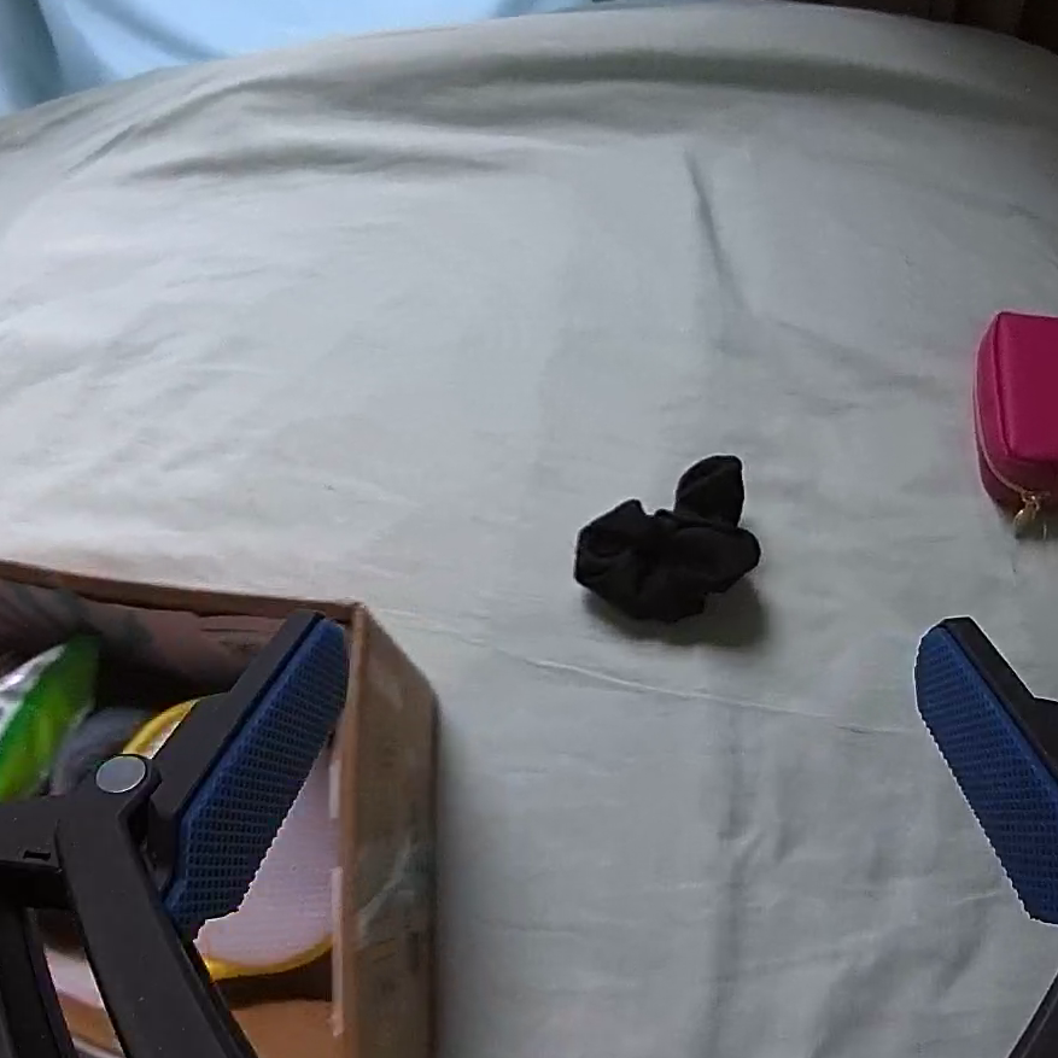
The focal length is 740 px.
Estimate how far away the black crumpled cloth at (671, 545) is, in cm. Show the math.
Real size ≈ 4.5 cm
Edge pixels: (653, 512), (705, 607)
Apparent size = sqrt((705 - 653)^2 + (607 - 512)^2) = 108 px
Distance = focal length * real size / apparent size = 740 * 4.5 / 108 = 30.8 cm
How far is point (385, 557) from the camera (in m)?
0.322
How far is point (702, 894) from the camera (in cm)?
23.7
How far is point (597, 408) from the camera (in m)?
0.374
